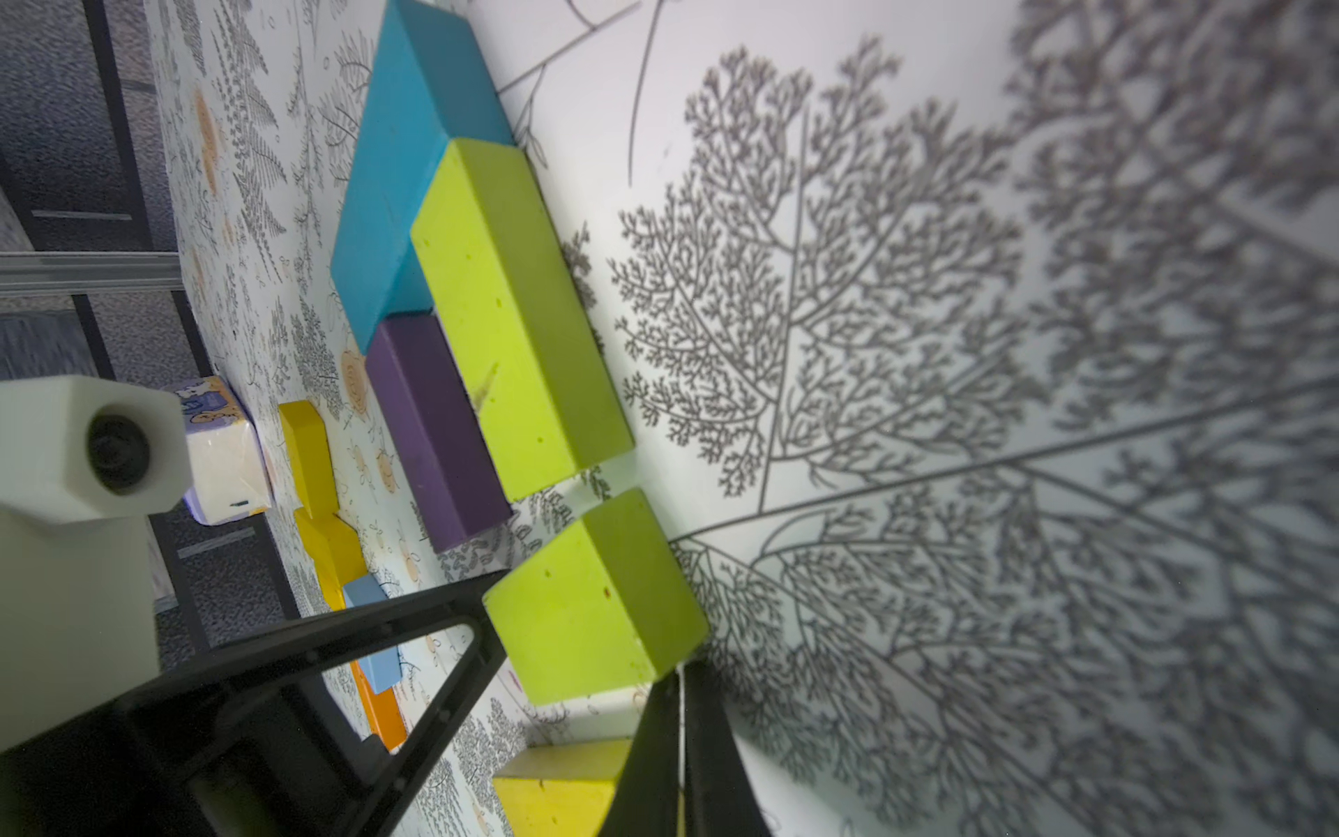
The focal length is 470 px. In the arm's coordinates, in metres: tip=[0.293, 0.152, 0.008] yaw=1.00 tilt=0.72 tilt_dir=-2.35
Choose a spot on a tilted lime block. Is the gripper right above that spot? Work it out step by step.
Tilted lime block: pixel (595, 602)
Going straight down, the gripper lands at: (691, 677)
Error right in the picture ~ -0.010 m
Error up in the picture ~ 0.021 m
Picture right, in the arm's axes = (cos(yaw), sin(yaw)) = (cos(1.00), sin(1.00)) = (0.540, 0.841)
Picture up, in the arm's axes = (-sin(yaw), cos(yaw)) = (-0.841, 0.540)
Move = error right * picture right + error up * picture up = -0.010 * (0.540, 0.841) + 0.021 * (-0.841, 0.540) = (-0.023, 0.003) m
Goal = tip + move = (0.293, 0.152) + (-0.023, 0.003) = (0.270, 0.155) m
Distance to move = sqrt((-0.023)**2 + 0.003**2) = 0.023 m
Lined up (within 0.02 m)? 0.023 >= 0.02, so no
